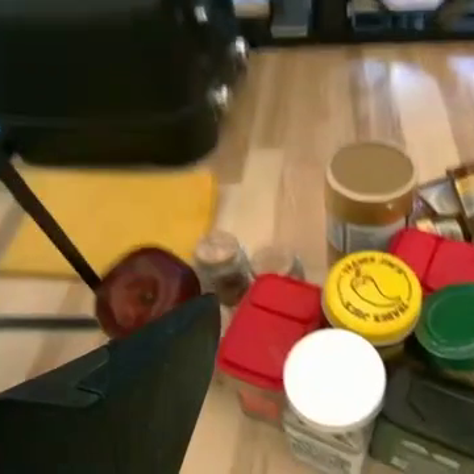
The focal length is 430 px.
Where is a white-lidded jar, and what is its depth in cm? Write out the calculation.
Position in the image: (335, 374)
Edges: (287, 401), (382, 401)
Span in the image = 382 - 287 = 95 px
Physical span ~ 4.2 cm
Depth = focal length * physical span / span in the image = 430 * 4.2 / 95 = 19.0 cm
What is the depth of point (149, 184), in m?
0.418
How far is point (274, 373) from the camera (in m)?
0.224
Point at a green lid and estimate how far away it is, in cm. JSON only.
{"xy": [449, 321], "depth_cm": 20.7}
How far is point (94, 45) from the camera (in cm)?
35.7
